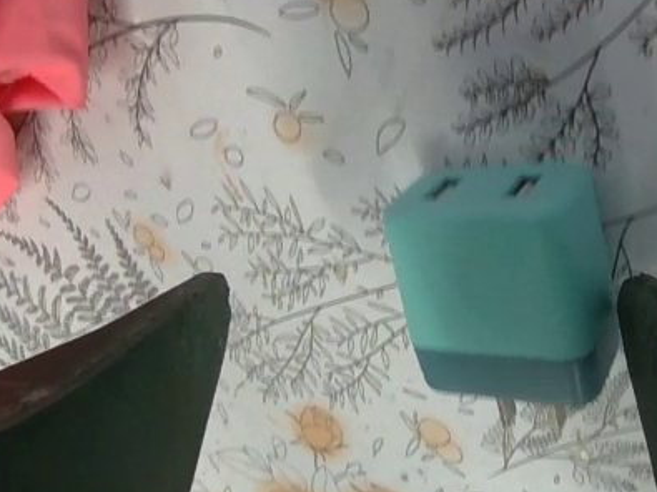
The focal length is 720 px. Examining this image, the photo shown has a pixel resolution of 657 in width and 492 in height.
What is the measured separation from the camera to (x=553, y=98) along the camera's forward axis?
14.0 cm

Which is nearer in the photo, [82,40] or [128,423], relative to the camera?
[128,423]

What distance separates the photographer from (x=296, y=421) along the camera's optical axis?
0.802ft

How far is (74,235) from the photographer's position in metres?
0.260

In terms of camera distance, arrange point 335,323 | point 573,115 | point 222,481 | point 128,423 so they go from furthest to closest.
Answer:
point 222,481 > point 335,323 > point 573,115 > point 128,423

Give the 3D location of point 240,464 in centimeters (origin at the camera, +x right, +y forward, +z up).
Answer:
(-3.1, 27.7, -8.0)

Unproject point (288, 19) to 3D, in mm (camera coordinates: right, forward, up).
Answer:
(-9, 166, 53)

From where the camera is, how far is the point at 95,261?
0.854 ft

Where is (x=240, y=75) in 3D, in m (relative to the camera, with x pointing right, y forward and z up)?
(-0.022, 0.183, 0.043)

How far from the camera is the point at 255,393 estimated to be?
0.249 metres

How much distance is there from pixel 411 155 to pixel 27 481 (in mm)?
109

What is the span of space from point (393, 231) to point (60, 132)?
0.134 m

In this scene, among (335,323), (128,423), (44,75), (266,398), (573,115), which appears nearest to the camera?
(128,423)

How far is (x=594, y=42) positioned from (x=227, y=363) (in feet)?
0.540

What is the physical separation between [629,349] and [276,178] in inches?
3.94

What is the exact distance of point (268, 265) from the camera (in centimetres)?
21.3

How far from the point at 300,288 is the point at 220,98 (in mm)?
58

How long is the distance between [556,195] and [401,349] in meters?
0.082

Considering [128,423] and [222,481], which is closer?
[128,423]

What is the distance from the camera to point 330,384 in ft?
0.738

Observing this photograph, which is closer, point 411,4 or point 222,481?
point 411,4

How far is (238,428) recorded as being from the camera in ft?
0.868

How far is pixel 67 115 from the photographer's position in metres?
0.229
